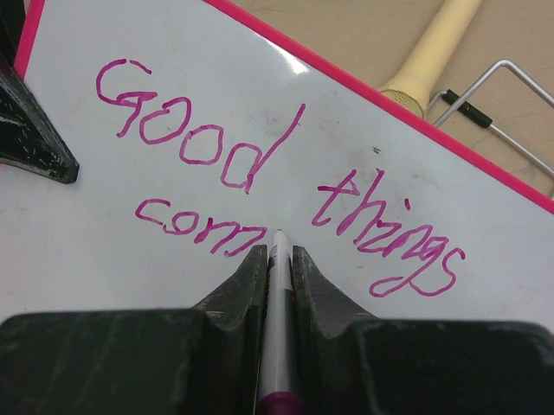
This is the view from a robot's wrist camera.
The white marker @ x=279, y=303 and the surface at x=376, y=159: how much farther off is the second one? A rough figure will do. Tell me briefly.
The surface at x=376, y=159 is 61 mm farther back.
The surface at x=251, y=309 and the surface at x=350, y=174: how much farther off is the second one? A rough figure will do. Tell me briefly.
The surface at x=350, y=174 is 87 mm farther back.
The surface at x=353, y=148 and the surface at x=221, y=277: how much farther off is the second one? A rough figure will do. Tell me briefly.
The surface at x=221, y=277 is 25 mm farther back.
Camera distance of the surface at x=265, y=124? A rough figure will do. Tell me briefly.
It's 164 mm away.
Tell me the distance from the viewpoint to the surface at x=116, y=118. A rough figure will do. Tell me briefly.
I'd estimate 170 mm.
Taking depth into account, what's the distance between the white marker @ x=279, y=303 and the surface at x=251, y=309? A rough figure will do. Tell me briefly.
It's about 24 mm.
